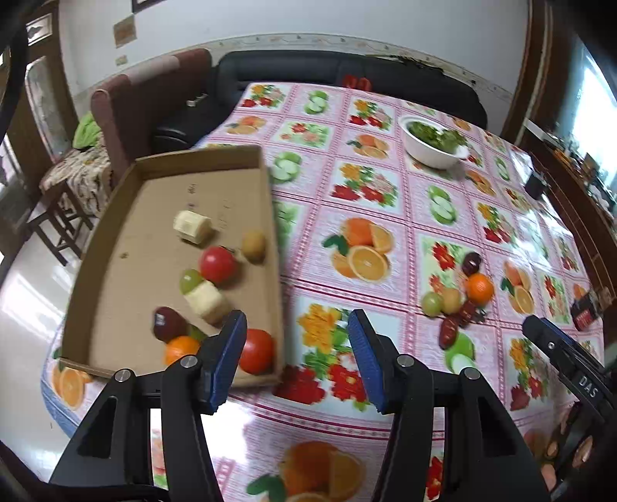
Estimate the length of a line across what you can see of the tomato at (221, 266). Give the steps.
Real size ~ 3.5 cm
Endpoints: (200, 256), (235, 273)
Size in the image = sqrt((235 - 200)**2 + (273 - 256)**2) = 39 px
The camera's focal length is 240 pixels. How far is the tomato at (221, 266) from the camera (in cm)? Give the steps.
Distance = focal length * real size / size in the image = 240 * 3.5 / 39 = 21.5 cm
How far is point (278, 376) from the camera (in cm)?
14.0
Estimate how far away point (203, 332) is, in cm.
18.5
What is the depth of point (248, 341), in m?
0.16
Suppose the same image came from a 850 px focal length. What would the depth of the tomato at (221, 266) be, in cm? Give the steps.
Distance = focal length * real size / size in the image = 850 * 3.5 / 39 = 76.3 cm
